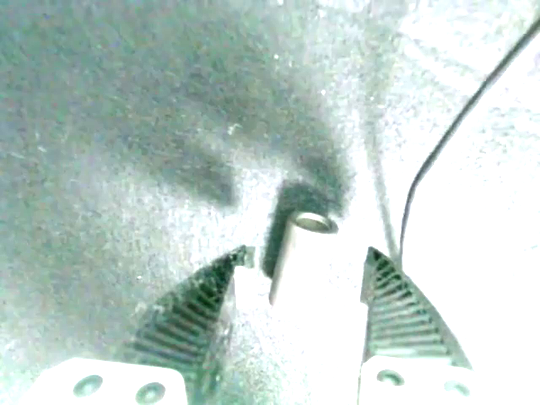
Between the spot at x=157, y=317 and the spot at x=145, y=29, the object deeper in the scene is the spot at x=145, y=29.
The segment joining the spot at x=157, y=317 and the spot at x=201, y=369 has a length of 0.7 inches.
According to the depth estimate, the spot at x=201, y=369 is 3.4 inches from the camera.
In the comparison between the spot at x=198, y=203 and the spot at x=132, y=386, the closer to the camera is the spot at x=132, y=386.
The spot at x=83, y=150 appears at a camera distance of 7.1 inches.
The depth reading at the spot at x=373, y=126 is 6.5 inches.
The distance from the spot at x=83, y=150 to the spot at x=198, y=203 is 2.3 inches.
